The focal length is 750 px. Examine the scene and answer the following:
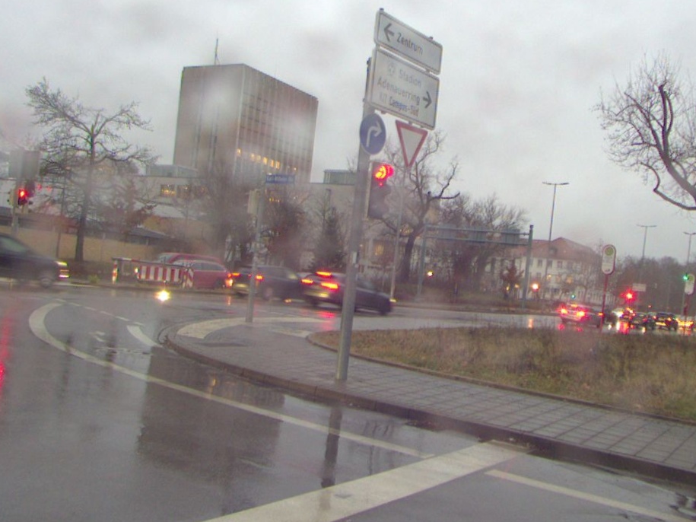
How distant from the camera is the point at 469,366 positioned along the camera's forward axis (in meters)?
13.3

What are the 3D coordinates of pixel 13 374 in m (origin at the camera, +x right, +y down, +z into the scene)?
(-3.96, 1.30, 8.98)

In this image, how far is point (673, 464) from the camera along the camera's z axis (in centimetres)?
783

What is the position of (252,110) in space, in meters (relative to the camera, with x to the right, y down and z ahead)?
(-1.37, -2.10, 11.08)

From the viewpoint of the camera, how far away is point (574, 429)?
9.01 m

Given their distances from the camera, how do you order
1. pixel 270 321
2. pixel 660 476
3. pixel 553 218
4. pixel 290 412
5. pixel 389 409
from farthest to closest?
pixel 553 218 > pixel 270 321 > pixel 389 409 > pixel 290 412 > pixel 660 476

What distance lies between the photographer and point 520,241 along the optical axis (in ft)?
225

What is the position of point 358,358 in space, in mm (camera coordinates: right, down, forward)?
(199, 1710, 13701)

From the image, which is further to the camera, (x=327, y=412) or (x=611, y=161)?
(x=611, y=161)

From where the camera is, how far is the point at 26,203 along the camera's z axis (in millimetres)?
27218

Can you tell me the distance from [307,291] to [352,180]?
1940cm

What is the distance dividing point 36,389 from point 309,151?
198 inches

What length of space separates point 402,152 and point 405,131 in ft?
1.01

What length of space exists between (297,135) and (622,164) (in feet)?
58.3

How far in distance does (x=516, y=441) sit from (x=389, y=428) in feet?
4.85

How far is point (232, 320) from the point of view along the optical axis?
18309 mm

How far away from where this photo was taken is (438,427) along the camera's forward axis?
357 inches

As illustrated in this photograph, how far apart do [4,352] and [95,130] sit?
49.2 meters

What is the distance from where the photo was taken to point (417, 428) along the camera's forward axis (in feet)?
29.1

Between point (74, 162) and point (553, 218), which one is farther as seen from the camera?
point (553, 218)

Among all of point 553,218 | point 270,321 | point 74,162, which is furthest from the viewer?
point 553,218

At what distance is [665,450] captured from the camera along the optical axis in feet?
27.5

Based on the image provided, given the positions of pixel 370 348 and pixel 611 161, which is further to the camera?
pixel 611 161
